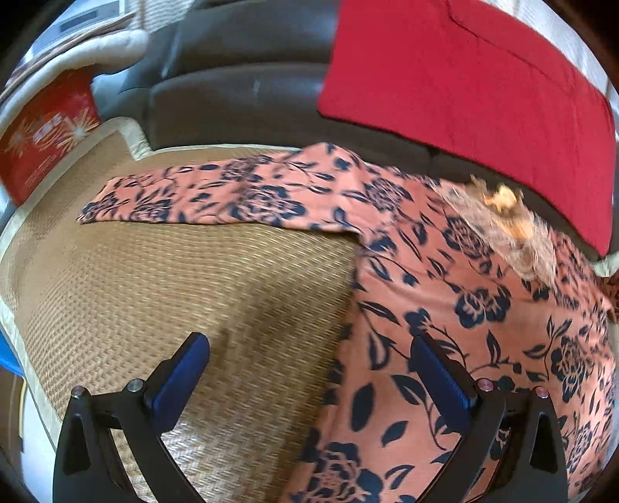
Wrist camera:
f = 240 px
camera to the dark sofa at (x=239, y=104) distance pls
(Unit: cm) 36.2
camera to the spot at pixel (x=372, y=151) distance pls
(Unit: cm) 36.5
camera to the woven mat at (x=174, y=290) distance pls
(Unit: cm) 16.5
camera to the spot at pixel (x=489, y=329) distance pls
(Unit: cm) 15.2
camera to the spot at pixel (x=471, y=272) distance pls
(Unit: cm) 20.2
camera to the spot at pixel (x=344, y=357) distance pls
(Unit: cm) 14.3
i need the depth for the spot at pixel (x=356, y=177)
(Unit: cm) 25.0
